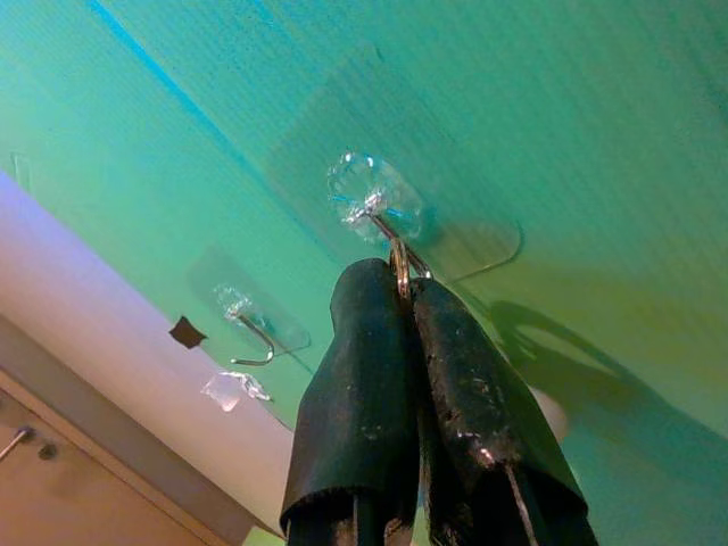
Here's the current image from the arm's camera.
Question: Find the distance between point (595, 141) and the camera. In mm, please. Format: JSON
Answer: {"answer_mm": 77}

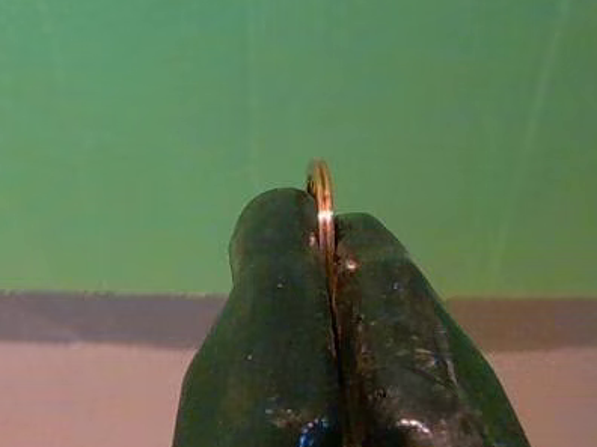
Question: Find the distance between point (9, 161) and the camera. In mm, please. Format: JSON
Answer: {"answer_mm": 292}

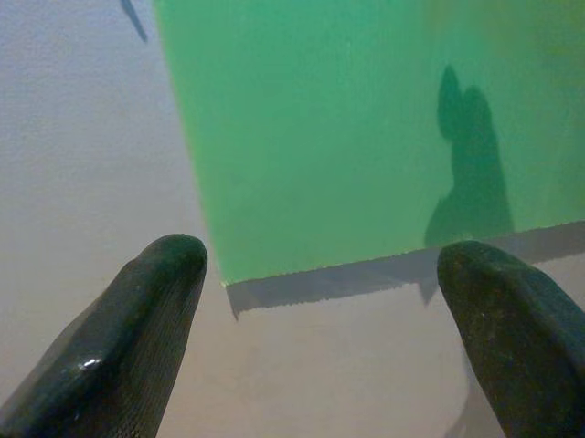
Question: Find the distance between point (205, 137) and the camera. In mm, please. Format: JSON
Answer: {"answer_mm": 255}

